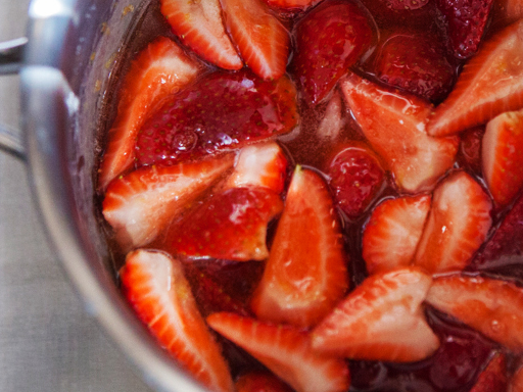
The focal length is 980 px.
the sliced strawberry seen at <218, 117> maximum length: 3.9 centimeters
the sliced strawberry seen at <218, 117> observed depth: 22.7 centimeters
